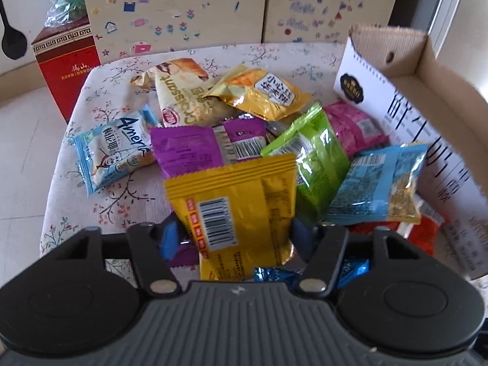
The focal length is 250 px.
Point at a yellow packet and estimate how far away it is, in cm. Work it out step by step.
Pixel: (238, 206)
Edge pixels: (189, 233), (294, 208)
Span in pixels = sqrt((294 - 189)^2 + (233 - 208)^2) = 108 px
Physical span: about 5.4 cm
Distance = focal length * physical span / span in pixels = 250 * 5.4 / 108 = 12.5 cm
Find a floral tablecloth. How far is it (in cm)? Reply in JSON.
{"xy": [112, 196], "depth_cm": 19.1}
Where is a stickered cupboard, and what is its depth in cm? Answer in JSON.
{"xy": [241, 2], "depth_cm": 32.9}
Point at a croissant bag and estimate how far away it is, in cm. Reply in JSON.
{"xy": [180, 94], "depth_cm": 21.7}
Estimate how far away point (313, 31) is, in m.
0.392
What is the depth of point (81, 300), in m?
0.047
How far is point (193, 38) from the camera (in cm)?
36.0
